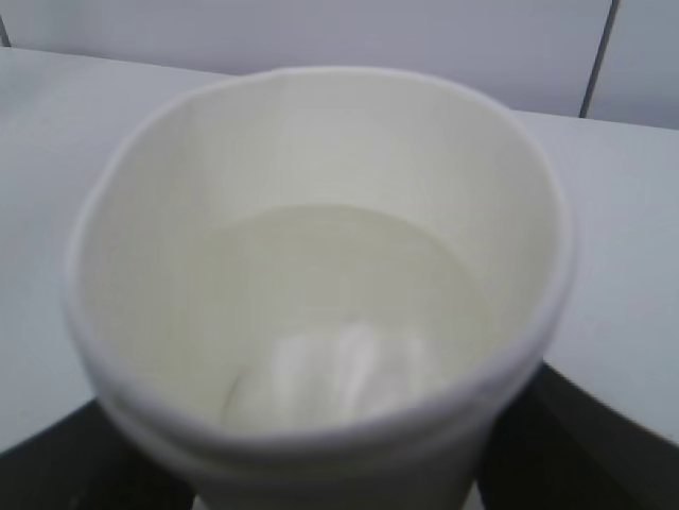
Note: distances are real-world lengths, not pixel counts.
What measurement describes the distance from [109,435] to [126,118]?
0.830 ft

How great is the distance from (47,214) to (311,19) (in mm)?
189

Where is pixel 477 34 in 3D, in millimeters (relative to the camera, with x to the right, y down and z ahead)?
(76, -113, 294)

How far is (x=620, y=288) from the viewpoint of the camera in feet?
0.602

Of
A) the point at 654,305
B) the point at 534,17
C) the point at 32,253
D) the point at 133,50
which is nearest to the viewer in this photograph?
the point at 654,305

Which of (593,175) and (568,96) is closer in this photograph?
(593,175)

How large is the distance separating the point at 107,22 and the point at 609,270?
13.75 inches

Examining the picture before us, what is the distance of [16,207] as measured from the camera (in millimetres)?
224

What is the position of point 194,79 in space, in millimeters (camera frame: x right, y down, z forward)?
(-94, -100, 336)

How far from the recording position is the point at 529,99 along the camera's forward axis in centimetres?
30.6

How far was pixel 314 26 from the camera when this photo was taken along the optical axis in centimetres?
32.0

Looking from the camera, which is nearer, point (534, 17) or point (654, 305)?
point (654, 305)

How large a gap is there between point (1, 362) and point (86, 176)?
108 millimetres

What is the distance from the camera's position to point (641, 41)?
10.77 inches

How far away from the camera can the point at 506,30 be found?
0.288 m

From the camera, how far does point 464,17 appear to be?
291 millimetres

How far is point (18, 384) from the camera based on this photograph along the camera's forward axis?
154 mm
